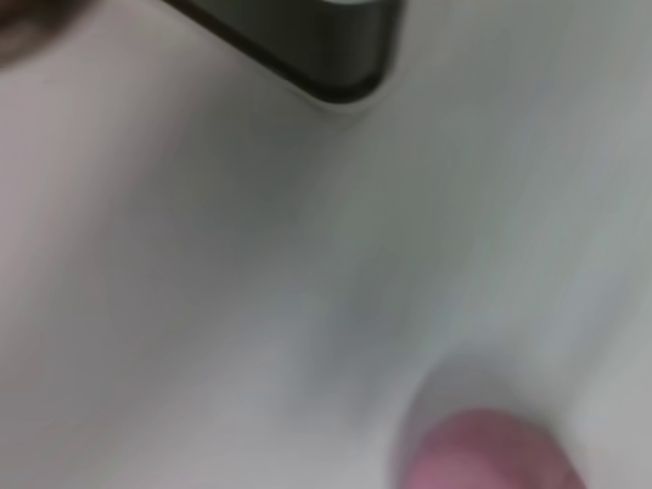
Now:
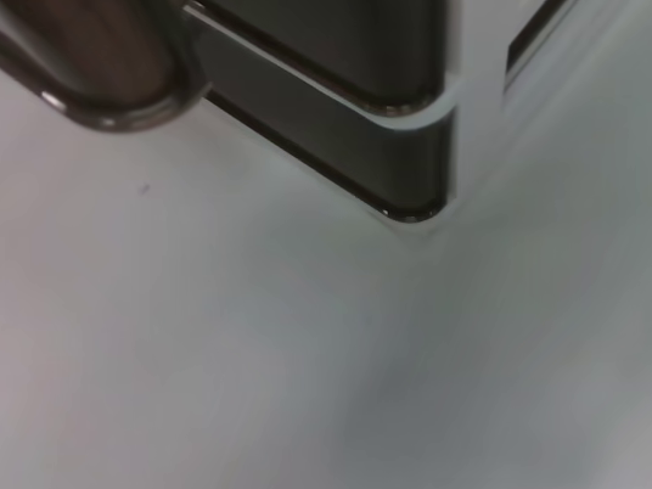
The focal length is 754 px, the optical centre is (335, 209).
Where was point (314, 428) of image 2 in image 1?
[241, 335]
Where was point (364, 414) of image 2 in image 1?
[295, 317]
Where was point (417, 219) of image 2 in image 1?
[351, 100]
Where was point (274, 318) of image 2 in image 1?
[188, 217]
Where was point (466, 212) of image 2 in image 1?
[404, 88]
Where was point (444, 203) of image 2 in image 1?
[382, 82]
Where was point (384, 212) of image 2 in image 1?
[313, 92]
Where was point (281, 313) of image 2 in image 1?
[196, 211]
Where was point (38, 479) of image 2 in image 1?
out of view
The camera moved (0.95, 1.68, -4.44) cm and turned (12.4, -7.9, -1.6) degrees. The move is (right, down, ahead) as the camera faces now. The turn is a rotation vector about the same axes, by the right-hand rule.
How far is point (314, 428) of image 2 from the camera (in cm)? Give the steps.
Same point in image 1: (241, 335)
Lens distortion: small
Corrected for the turn = (241, 335) rotated by (-12.4, 7.9, 1.6) degrees = (337, 509)
Shift in y = 509 - 428 = 81 px
Pixels from centre = 509 - 209 = 300 px
Depth = (focal length * move down - pixels from centre * move ahead) / shift = (754 * 1.68 - 300 * (-4.44)) / 81 = (1266.72 - (-1332)) / 81 = 2598.72 / 81 = 32.1 cm
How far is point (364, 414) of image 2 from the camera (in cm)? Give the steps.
Same point in image 1: (295, 317)
Lens distortion: small
Corrected for the turn = (295, 317) rotated by (-12.4, 7.9, 1.6) degrees = (395, 493)
Shift in y = 493 - 414 = 79 px
Pixels from centre = 493 - 209 = 284 px
Depth = (focal length * move down - pixels from centre * move ahead) / shift = (754 * 1.68 - 284 * (-4.44)) / 79 = (1266.72 - (-1260.96)) / 79 = 2527.68 / 79 = 32.0 cm
